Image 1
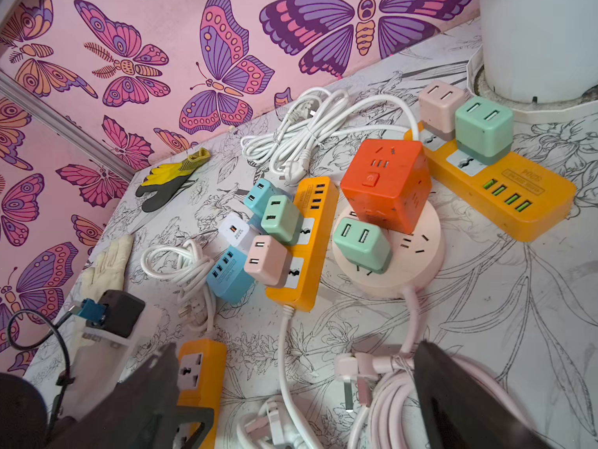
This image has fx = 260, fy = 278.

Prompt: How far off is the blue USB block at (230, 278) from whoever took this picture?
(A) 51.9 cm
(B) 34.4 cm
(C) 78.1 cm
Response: B

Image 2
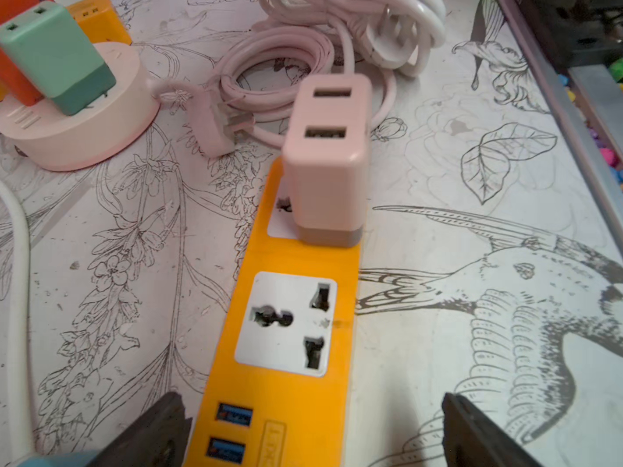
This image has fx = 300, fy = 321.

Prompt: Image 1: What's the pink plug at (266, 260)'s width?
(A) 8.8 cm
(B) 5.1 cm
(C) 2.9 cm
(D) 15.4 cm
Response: B

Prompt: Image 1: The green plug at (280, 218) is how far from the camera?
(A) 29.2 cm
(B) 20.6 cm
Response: A

